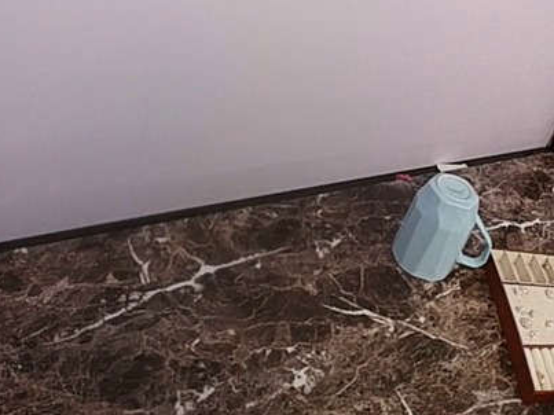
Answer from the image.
[request] What's the distance to point [96, 252] from the camera position? A rough figure will do.
[reply] ~50 centimetres.
[request] What is the distance between point [176, 128] and point [461, 315], measured point to point? A rough figure will do.
[reply] ~39 centimetres.
[request] Would you say point [461, 315] sits under 100 centimetres away from the camera?
[reply] Yes.
[request] Compare point [176, 128] with point [441, 63]: which one is closer to the camera?
[reply] Point [176, 128].
[request] Depth estimate for point [147, 39], please. A rough figure will do.
[reply] ~44 centimetres.
[request] Where along the depth axis is point [70, 155], counting from the camera? A rough figure will do.
[reply] ~48 centimetres.
[request] What is the distance between the camera and point [408, 274]? A rough figure will do.
[reply] ~55 centimetres.
